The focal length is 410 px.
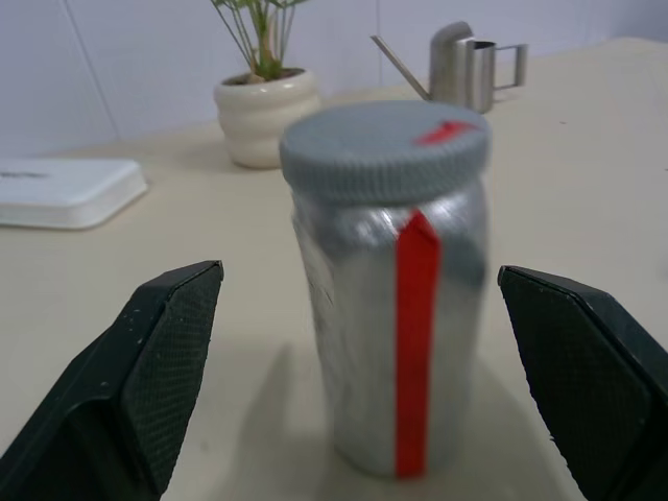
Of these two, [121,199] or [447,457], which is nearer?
[447,457]

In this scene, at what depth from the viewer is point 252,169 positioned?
0.421m

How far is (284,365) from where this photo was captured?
16.6 cm

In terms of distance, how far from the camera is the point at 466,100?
0.442 metres

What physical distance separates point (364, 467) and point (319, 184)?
0.292ft

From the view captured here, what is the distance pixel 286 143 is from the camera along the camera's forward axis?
3.13 inches

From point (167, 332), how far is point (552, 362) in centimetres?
7.1

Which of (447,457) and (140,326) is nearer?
(140,326)

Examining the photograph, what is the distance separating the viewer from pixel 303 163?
2.97 inches

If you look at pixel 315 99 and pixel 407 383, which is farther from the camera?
pixel 315 99

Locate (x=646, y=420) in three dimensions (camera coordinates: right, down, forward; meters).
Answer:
(0.044, 0.024, 0.057)

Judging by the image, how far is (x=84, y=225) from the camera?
1.106 feet

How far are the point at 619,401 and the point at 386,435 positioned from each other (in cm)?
6.2

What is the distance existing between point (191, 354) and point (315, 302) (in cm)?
3.2

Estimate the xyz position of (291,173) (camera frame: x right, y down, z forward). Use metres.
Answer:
(-0.008, -0.015, 0.081)

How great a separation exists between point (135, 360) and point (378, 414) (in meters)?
0.066

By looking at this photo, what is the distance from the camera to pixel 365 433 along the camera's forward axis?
112 millimetres

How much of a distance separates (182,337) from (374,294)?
38mm

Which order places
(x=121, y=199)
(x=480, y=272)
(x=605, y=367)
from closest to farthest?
(x=605, y=367), (x=480, y=272), (x=121, y=199)

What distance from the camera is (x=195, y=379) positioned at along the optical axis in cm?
8.3

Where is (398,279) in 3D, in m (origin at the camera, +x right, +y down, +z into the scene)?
(0.013, 0.005, 0.082)

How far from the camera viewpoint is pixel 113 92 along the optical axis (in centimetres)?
56.3

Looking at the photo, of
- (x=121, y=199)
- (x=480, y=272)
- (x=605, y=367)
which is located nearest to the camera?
(x=605, y=367)
